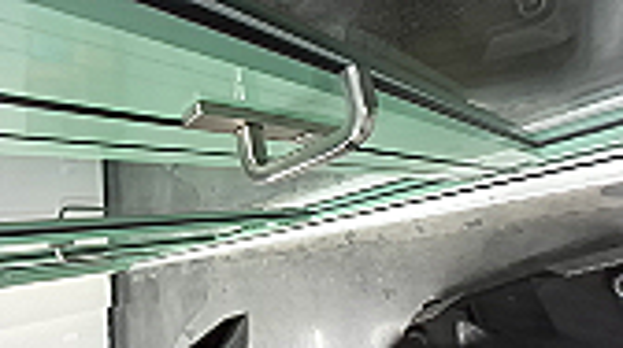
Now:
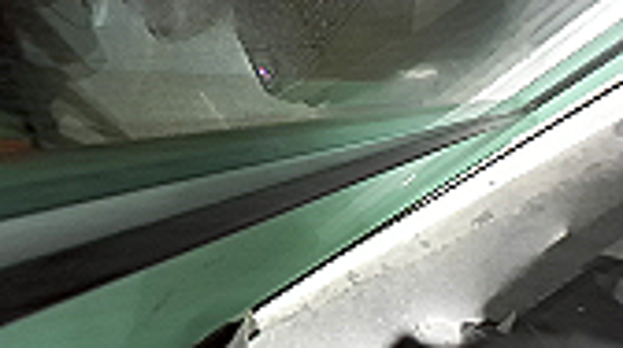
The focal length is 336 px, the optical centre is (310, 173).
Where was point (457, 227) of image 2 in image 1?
[450, 224]
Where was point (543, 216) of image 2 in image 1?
[520, 237]
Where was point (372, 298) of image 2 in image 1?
[360, 258]
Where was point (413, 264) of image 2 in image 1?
[403, 242]
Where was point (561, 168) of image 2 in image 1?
[548, 205]
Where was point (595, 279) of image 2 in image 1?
[530, 281]
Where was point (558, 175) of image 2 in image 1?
[543, 210]
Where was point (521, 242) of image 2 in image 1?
[494, 251]
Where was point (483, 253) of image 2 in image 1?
[462, 250]
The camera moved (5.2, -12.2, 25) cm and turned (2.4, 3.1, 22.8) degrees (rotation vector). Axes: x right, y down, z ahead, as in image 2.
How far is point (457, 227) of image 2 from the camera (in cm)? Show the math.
Match in image 1: (450, 224)
Lens distortion: small
With the camera's turn undone = (450, 224) rotated by (-2.4, -3.1, -22.8) degrees = (441, 183)
Shift in y = 183 - 227 = -44 px
Pixels from centre = 183 - 173 = 10 px
Depth = (focal length * move down - pixels from centre * move ahead) / shift = (336 * (-12.2) - 10 * 25) / (-44) = (-4099.2 - 250) / (-44) = -4349.2 / (-44) = 98.8 cm
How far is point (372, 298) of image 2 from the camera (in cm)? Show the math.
Match in image 1: (360, 258)
Lens distortion: small
With the camera's turn undone = (360, 258) rotated by (-2.4, -3.1, -22.8) degrees = (374, 249)
Shift in y = 249 - 298 = -49 px
Pixels from centre = 249 - 173 = 76 px
Depth = (focal length * move down - pixels from centre * move ahead) / shift = (336 * (-12.2) - 76 * 25) / (-49) = (-4099.2 - 1900) / (-49) = -5999.2 / (-49) = 122.4 cm
